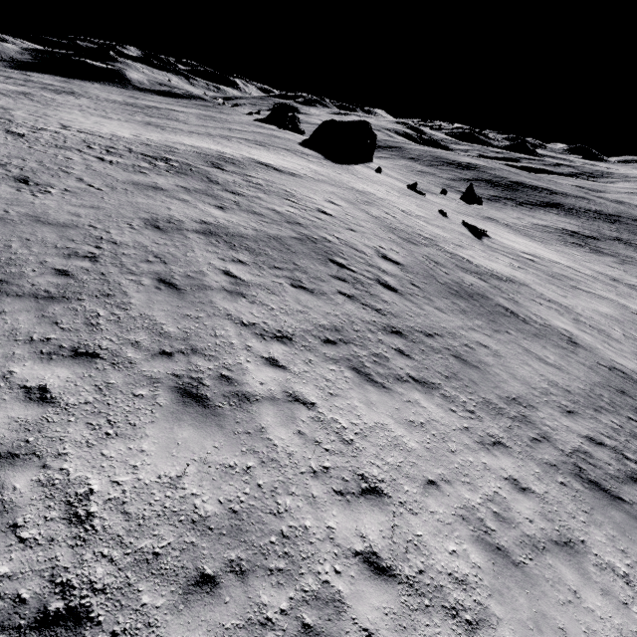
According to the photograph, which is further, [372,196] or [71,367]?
[372,196]

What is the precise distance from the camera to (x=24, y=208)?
34.0 feet

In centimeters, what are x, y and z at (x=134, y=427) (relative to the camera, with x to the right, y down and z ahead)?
(-297, 176, 515)

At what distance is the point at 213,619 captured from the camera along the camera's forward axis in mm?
3588

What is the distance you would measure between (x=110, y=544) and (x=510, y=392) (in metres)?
10.3

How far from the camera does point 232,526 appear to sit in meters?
4.36

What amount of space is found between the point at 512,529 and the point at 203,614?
542 centimetres

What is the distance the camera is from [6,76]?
74.4 metres

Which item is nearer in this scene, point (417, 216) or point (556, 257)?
point (417, 216)

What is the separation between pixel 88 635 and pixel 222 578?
1339 millimetres

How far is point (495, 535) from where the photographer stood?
5.64 metres

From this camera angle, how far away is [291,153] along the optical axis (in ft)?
131

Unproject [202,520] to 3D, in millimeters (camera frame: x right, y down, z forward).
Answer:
(-1570, 2729, 4312)

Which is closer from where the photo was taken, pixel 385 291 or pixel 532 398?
pixel 532 398

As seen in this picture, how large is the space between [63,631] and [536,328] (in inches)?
675

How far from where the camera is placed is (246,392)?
20.7 feet

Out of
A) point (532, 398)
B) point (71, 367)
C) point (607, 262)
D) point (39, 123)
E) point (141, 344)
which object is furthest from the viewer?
point (607, 262)

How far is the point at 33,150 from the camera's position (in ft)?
52.4

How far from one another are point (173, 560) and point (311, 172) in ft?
105

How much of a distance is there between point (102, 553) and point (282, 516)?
7.25 feet

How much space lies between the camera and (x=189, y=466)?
4852 mm

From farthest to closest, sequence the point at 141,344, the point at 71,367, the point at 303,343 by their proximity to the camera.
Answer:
the point at 303,343 > the point at 141,344 > the point at 71,367

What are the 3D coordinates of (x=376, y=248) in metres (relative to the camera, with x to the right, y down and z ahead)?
(2.98, -3.59, 16.31)
